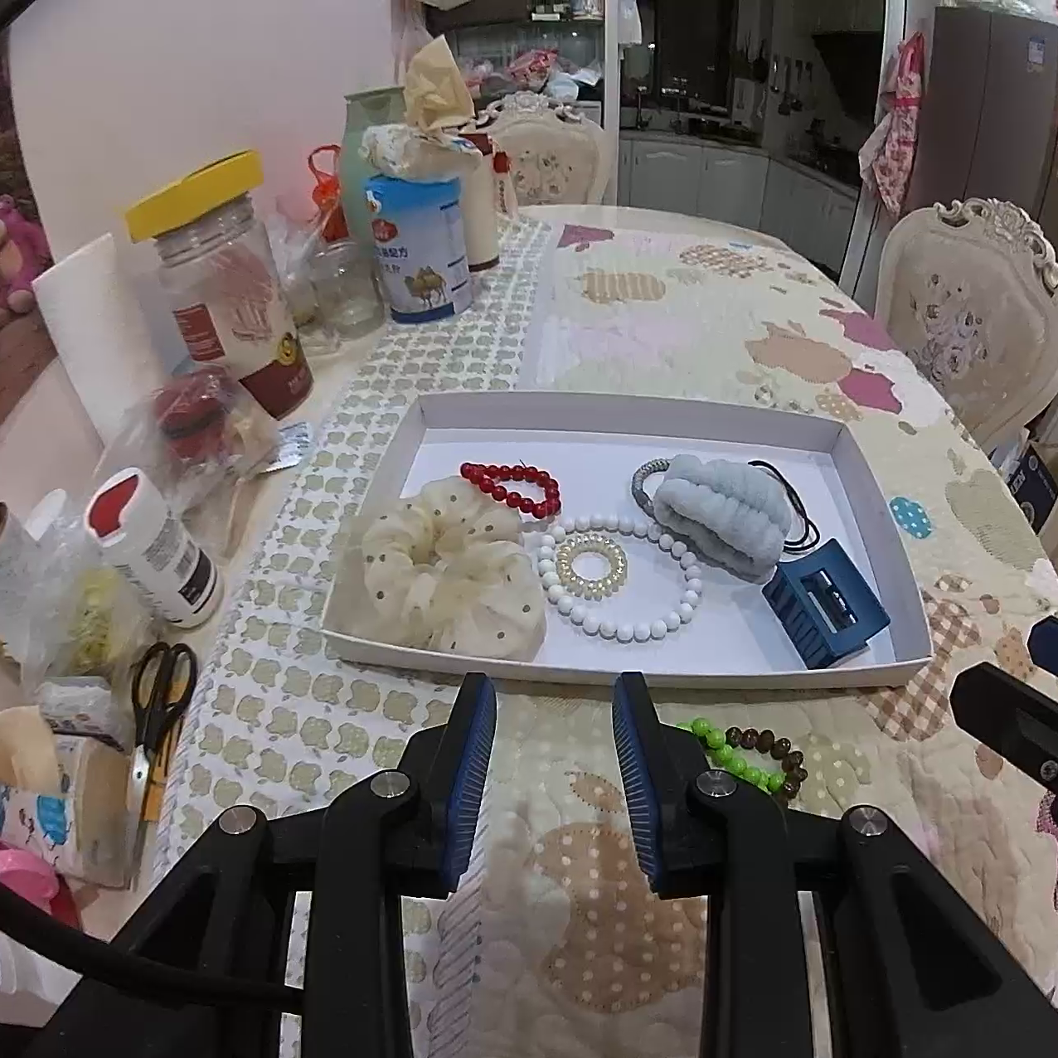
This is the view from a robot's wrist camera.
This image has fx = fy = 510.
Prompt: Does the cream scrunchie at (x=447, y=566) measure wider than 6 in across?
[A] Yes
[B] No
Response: B

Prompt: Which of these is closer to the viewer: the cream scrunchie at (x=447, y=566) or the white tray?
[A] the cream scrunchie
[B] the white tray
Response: A

